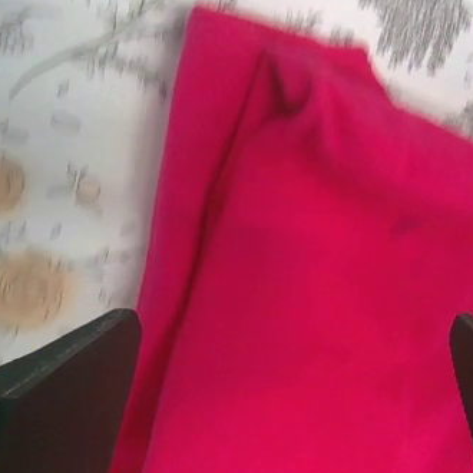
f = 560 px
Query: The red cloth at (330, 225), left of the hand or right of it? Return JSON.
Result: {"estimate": "right"}
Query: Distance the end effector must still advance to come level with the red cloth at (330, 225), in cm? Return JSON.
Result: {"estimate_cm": 6.2}
